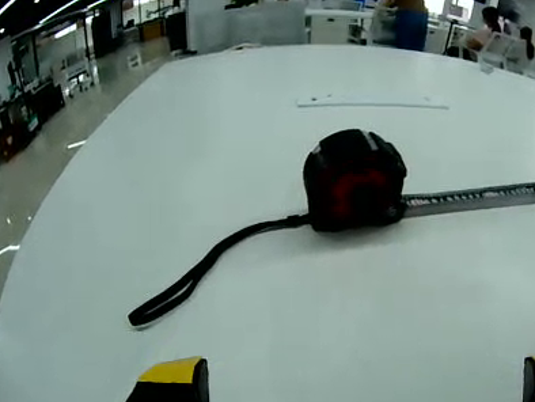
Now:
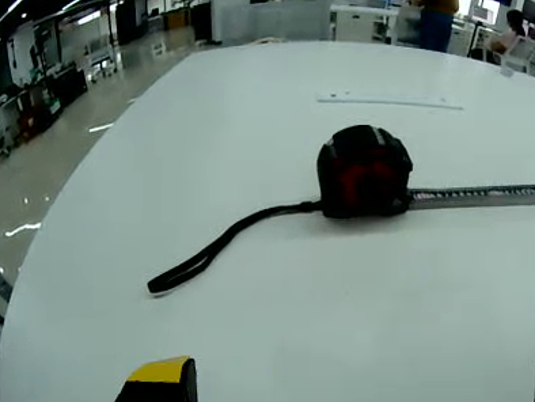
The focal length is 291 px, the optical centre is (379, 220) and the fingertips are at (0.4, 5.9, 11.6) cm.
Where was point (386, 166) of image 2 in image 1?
[380, 173]
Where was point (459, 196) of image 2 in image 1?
[454, 200]
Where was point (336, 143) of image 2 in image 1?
[323, 150]
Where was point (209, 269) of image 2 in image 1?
[195, 293]
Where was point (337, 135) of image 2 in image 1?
[324, 141]
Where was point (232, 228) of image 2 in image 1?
[216, 248]
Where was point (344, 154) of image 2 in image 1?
[334, 162]
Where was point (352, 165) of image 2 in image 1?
[344, 173]
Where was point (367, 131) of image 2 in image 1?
[357, 135]
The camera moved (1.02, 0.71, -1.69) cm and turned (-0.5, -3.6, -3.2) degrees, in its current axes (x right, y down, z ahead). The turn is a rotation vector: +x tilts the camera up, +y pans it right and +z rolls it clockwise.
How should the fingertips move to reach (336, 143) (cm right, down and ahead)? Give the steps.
Match in image 1: (323, 150)
Lens distortion: small
Corrected for the turn = (323, 150) rotated by (0.5, 3.6, 3.2) degrees = (346, 146)
Disparity in x = 346 - 336 = 10 px
Pixels from centre = 346 - 379 = -33 px
Depth = (focal length × move right - pixels from centre × move ahead) / disparity = (291 × 1.02 - (-33) × (-1.69)) / 10 = (296.82 - 55.77) / 10 = 241.05 / 10 = 24.1 cm
Right of the camera ≈ -3.7 cm
Down from the camera ≈ -6.6 cm
Offset = (right, down, depth) - fingertips = (-3.7, -6.6, 24.1) - (0.4, 5.9, 11.6) = (-4.1, -12.5, 12.5) cm
Would closing now pinch that exact spot? no
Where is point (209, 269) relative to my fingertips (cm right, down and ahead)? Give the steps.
Match in image 1: (195, 293)
Lens distortion: too large to triangulate
Depth ≈ 22.3 cm
Right of the camera ≈ -14.9 cm
Down from the camera ≈ 4.4 cm
Offset = (right, down, depth) - fingertips = (-14.9, 4.4, 22.3) - (0.4, 5.9, 11.6) = (-15.3, -1.5, 10.7) cm
Would closing now pinch that exact spot? no
